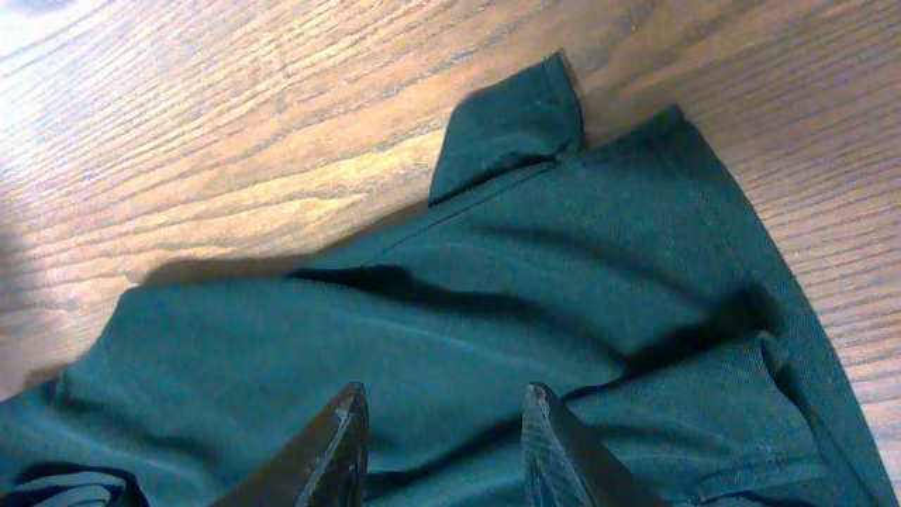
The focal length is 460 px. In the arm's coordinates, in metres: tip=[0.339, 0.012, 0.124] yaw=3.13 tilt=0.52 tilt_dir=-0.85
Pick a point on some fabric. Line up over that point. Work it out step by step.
Fabric: at (583, 275)
Where the gripper would land: (547, 313)
Error right in the picture ≈ 0.016 m
Error up in the picture ≈ 0.019 m
Picture right, in the arm's axes = (cos(yaw), sin(yaw)) = (cos(3.13), sin(3.13)) = (-1.000, 0.012)
Picture up, in the arm's axes = (-sin(yaw), cos(yaw)) = (-0.012, -1.000)
Move = error right × picture right + error up × picture up = 0.016 × (-1.000, 0.012) + 0.019 × (-0.012, -1.000) = (-0.016, -0.019) m
New position = tip + move = (0.339, 0.012) + (-0.016, -0.019) = (0.323, -0.007) m
Distance to move = √((-0.016)² + (-0.019)²) = 0.025 m
Already lined up (within 0.02 m)? 0.025 ≥ 0.02, so no
